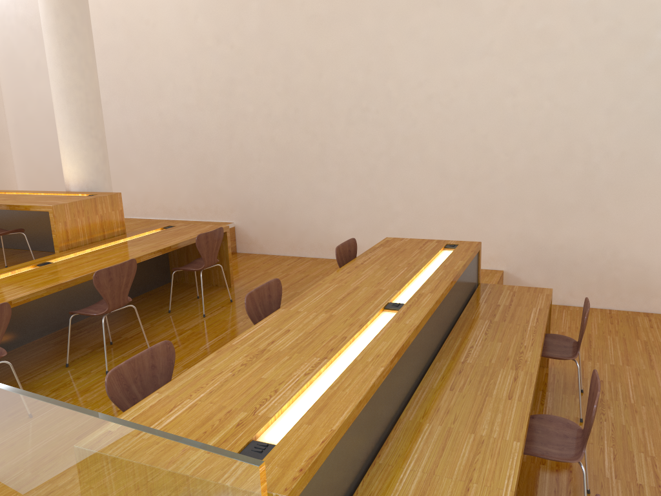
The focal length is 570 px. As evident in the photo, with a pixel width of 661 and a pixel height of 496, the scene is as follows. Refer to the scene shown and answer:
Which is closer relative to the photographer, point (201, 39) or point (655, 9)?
point (655, 9)

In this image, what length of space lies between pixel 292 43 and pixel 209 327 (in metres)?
3.27

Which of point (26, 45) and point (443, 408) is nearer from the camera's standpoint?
point (443, 408)

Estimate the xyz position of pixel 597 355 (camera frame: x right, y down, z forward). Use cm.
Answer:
(207, 84, 445)

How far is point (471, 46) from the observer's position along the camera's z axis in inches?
213

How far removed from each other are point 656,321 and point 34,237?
596 centimetres

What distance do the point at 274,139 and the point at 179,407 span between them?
477 cm

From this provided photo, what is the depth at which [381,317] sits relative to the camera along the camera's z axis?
291cm

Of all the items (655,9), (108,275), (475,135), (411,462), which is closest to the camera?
(411,462)

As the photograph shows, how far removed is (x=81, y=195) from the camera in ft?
17.1

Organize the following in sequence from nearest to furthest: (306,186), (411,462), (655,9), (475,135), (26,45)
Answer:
(411,462)
(655,9)
(475,135)
(306,186)
(26,45)

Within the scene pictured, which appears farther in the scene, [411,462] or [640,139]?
[640,139]

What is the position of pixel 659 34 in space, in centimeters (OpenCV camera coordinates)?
(276, -179, 480)

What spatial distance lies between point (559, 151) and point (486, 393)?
3359mm

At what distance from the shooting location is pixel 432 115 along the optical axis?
224 inches

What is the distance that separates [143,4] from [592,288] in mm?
5862

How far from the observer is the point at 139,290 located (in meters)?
5.43

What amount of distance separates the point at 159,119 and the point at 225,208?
54.3 inches

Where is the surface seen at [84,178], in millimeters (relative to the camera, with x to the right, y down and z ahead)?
(-2342, -662, 5459)

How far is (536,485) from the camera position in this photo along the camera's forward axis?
2.96 m

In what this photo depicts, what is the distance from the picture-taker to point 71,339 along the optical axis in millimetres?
4393

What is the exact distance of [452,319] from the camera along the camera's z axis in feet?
11.6

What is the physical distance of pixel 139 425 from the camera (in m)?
1.61
